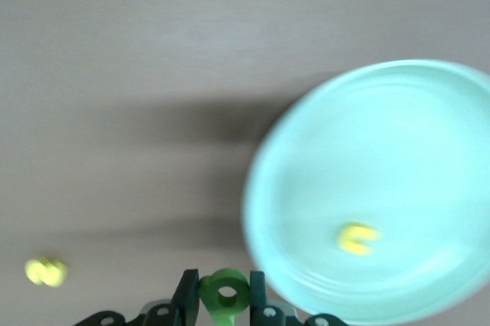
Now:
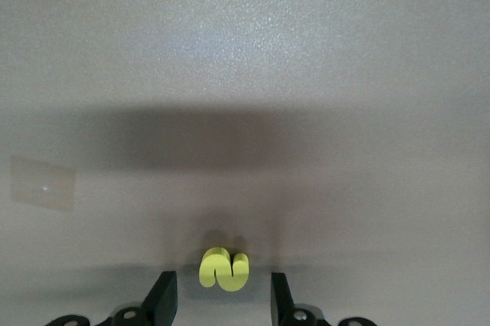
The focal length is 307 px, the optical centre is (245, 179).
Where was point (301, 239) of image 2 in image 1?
[91, 251]
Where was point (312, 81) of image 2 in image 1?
[74, 159]
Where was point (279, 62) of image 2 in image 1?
[51, 149]
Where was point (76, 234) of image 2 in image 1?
out of view
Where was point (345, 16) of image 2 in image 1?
[84, 123]
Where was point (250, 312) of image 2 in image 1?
[71, 296]
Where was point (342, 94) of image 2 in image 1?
[94, 166]
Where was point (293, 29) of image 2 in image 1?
[55, 131]
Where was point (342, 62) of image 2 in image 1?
[88, 148]
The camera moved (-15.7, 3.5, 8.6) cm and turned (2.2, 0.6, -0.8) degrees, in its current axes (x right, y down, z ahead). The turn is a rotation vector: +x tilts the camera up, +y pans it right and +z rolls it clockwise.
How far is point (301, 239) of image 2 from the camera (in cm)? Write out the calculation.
Same point in image 1: (91, 251)
Lens distortion: small
Without the rotation = (91, 251) rotated by (-2.2, -0.6, 0.8) degrees = (84, 262)
Parallax in x = 84 - 301 = -217 px
Pixels from centre = 84 - 245 = -161 px
Depth = (focal length * move right - pixels from centre * move ahead) / parallax = (307 * (-15.7) - (-161) * 8.6) / (-217) = (-4819.9 - (-1384.6)) / (-217) = -3435.3 / (-217) = 15.8 cm
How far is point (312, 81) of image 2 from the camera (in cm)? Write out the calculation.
Same point in image 1: (74, 159)
Lens distortion: small
Without the rotation = (74, 159) rotated by (-2.2, -0.6, 0.8) degrees = (70, 168)
Parallax in x = 70 - 312 = -242 px
Pixels from centre = 70 - 245 = -175 px
Depth = (focal length * move right - pixels from centre * move ahead) / parallax = (307 * (-15.7) - (-175) * 8.6) / (-242) = (-4819.9 - (-1505)) / (-242) = -3314.9 / (-242) = 13.7 cm
